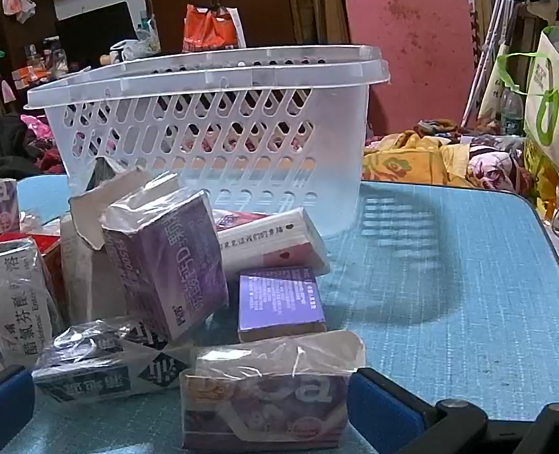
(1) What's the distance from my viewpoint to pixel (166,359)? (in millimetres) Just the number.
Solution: 216
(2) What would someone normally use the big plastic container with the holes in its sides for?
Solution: Holding and carrying items
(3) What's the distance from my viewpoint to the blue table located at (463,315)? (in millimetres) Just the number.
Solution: 276
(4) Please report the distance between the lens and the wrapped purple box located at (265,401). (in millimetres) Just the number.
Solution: 177
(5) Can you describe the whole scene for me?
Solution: A pile of small, mostly plastic-wrapped boxes sits on a blue table in front of a translucent white basket with holes in its sides. Behind the table are heaps of colorful cloth, some bags and a reddish panel. Dark gripper fingers show at the lower edges of the view.
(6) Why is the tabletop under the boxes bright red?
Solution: It isn't red; the tabletop is blue.
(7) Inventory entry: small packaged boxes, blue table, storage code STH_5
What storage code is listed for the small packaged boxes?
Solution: STH_5
